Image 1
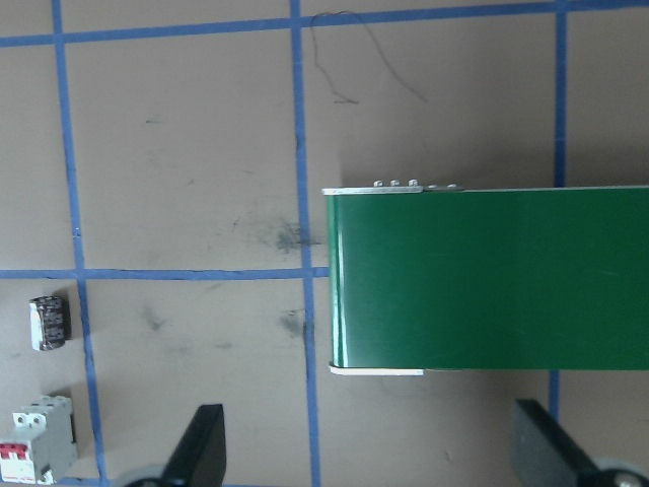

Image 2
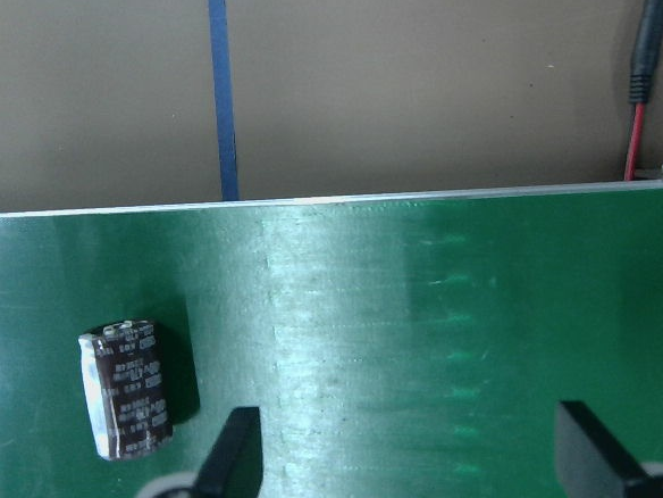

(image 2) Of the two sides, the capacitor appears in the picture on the left.
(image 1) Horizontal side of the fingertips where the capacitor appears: left
